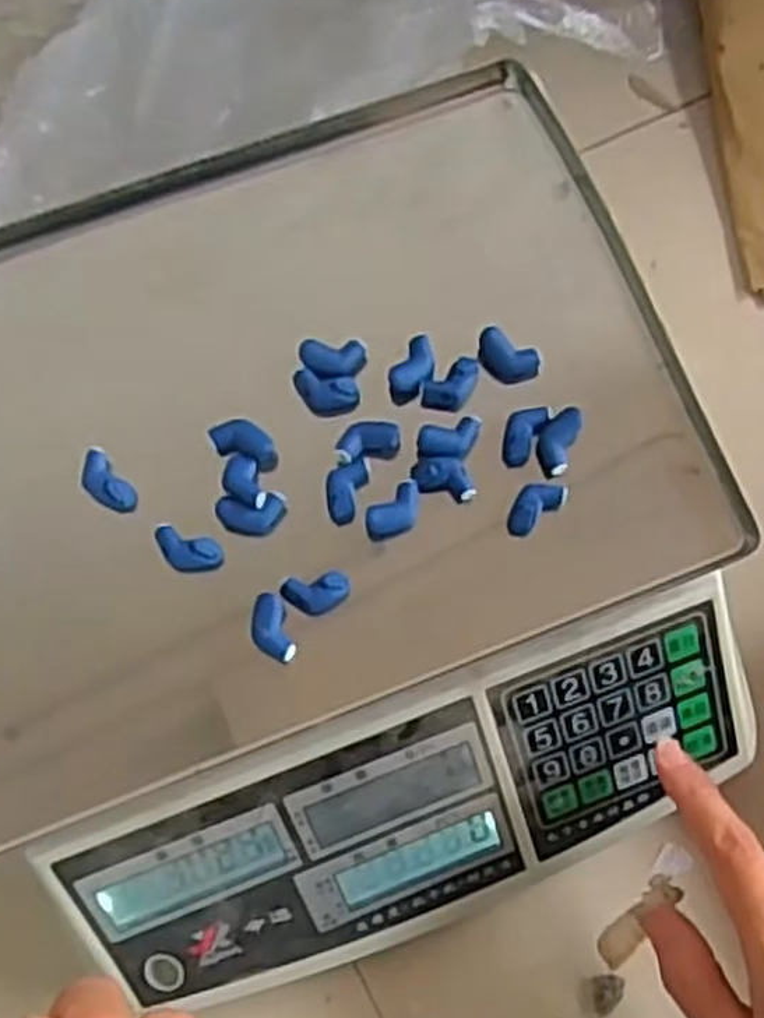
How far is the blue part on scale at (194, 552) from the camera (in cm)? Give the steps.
Edge pixels: (154, 538), (224, 558)
Actual size ≈ 2.4 cm
Size in the image = √((224 − 154)² + (558 − 538)²) = 73 px
Focal length ≈ 1070 px
Depth = focal length × actual size ÷ size in the image = 1070 × 2.4 ÷ 73 = 35.2 cm
